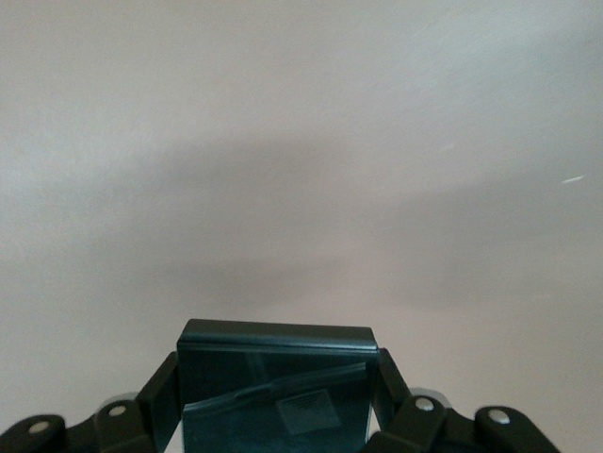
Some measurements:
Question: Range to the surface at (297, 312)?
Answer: 12.4 inches

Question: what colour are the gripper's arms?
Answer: black

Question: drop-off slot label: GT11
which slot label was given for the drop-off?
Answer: the drop-off slot is labelled GT11.

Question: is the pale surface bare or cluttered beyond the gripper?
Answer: mostly bare

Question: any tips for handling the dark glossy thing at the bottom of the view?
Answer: hold it gently by its edges so the shiny face doesn't get scratched or smudged.

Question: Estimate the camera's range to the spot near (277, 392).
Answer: 5.1 inches

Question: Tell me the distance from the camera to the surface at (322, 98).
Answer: 10.3 inches

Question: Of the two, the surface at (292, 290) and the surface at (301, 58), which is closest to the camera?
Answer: the surface at (301, 58)

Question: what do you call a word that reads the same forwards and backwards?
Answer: a palindrome

